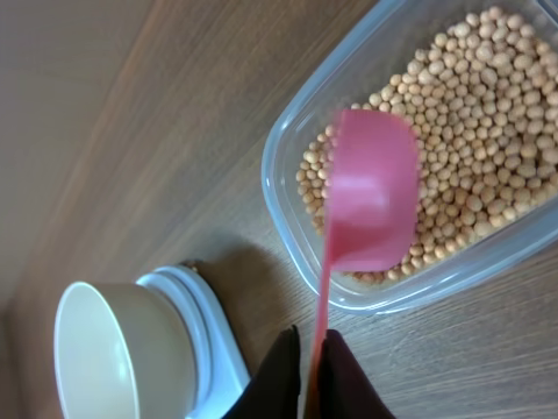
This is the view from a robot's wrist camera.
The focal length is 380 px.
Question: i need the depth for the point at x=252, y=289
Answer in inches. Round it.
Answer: 13 inches

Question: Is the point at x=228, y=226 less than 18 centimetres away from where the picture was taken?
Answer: no

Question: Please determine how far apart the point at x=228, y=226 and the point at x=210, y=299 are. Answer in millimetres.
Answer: 69 millimetres

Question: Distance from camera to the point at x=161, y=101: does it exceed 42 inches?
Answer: no

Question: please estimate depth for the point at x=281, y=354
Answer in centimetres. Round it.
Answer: 8 centimetres

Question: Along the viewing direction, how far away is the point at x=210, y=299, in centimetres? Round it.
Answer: 35 centimetres

